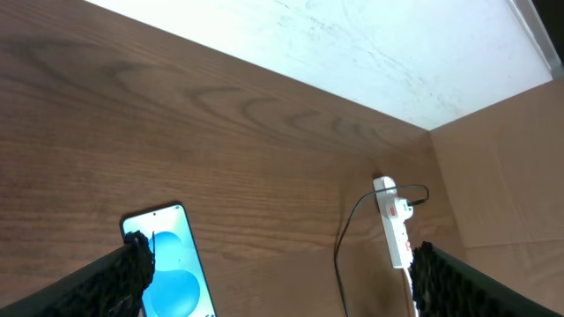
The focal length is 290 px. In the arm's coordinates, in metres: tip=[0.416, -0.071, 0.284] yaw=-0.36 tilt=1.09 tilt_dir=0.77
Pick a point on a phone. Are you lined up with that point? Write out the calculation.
Phone: at (177, 296)
Spot straight below the gripper: (105, 288)
Gap right in the image ~ 0.075 m
Gap up in the image ~ -0.006 m
Image right, in the arm's axes = (cos(yaw), sin(yaw)) = (cos(-0.36), sin(-0.36)) = (0.936, -0.352)
Image up, in the arm's axes = (-sin(yaw), cos(yaw)) = (0.352, 0.936)
Move = gap right * image right + gap up * image up = 0.075 * (0.936, -0.352) + (-0.006) * (0.352, 0.936) = (0.068, -0.032) m
Target = tip + move = (0.416, -0.071) + (0.068, -0.032) = (0.484, -0.103) m
Distance to move = sqrt(0.068**2 + (-0.032)**2) = 0.075 m
Lined up (within 0.02 m)? 0.075 >= 0.02, so no
